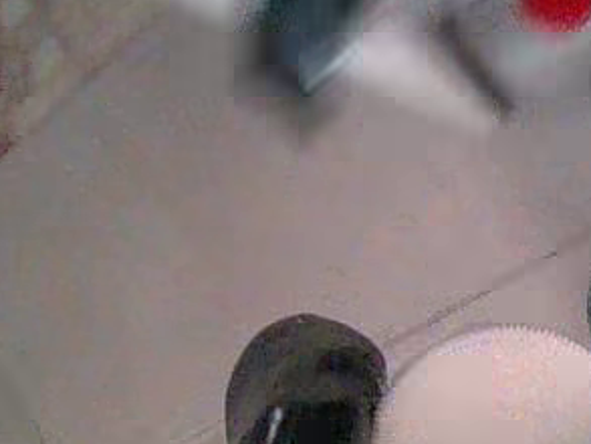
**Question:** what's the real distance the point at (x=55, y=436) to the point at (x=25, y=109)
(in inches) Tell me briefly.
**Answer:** Roughly 11.4 inches.

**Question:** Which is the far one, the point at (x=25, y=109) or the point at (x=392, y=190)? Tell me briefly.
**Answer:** Farther: the point at (x=25, y=109)

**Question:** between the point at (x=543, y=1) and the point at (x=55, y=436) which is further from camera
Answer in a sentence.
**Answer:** The point at (x=55, y=436), it's more distant.

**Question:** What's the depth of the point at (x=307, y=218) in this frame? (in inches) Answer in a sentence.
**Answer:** Its depth is about 26.2 inches.

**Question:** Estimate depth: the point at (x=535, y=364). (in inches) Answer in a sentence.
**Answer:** I'd say 3.2 inches.

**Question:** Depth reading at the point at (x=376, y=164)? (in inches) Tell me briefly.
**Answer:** Roughly 25.2 inches.

